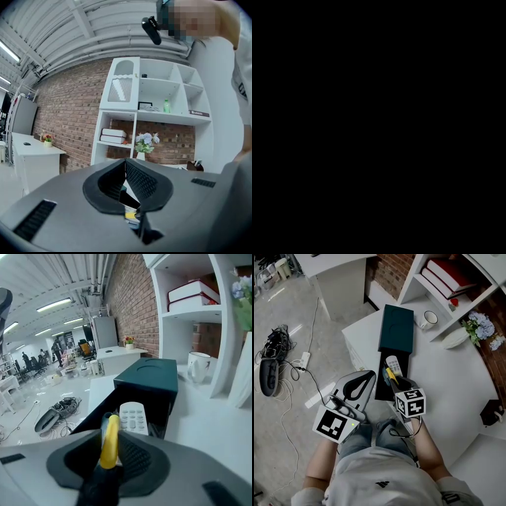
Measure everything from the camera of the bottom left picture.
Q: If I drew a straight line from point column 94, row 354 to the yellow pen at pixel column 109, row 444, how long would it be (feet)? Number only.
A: 11.7
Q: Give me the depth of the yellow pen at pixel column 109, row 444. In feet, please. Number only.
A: 0.3
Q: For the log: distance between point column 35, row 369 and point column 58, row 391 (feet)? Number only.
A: 8.8
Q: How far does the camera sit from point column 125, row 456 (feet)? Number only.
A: 0.3
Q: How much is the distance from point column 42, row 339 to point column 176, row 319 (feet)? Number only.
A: 15.7
